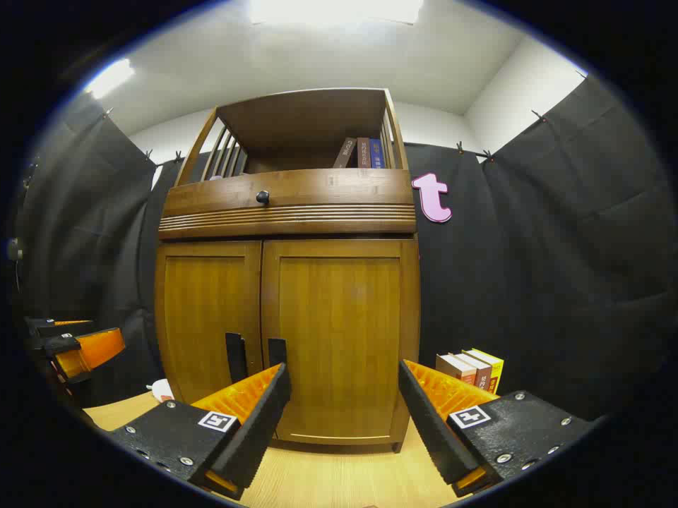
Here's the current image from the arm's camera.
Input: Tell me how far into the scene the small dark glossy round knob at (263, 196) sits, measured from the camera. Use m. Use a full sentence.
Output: The small dark glossy round knob at (263, 196) has a depth from the camera of 0.409m.
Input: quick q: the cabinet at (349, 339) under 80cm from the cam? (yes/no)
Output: Yes
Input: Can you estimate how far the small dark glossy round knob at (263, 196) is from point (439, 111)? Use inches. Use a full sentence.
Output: The distance of point (439, 111) from the small dark glossy round knob at (263, 196) is about 98.8in.
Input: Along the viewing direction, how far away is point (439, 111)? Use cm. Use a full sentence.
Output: The distance from the camera to point (439, 111) is 182.7cm.
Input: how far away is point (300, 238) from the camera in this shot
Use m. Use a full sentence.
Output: Point (300, 238) appears at a camera distance of 0.421m.
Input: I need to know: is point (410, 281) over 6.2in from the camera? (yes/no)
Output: Yes
